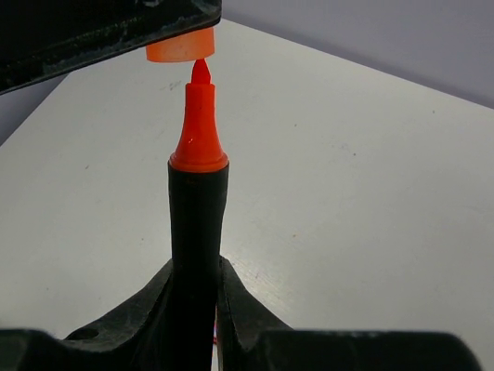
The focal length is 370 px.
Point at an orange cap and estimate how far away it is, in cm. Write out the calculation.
Position in the image: (192, 46)
Edge pixels: (146, 56), (213, 41)
Apparent size = √((213 − 146)² + (56 − 41)²) = 69 px
Physical size ≈ 1.6 cm
Distance from the camera = focal length × physical size / apparent size = 370 × 1.6 / 69 = 8.6 cm
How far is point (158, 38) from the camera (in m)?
0.072
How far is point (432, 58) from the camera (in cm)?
50.2
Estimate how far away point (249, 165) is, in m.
0.557
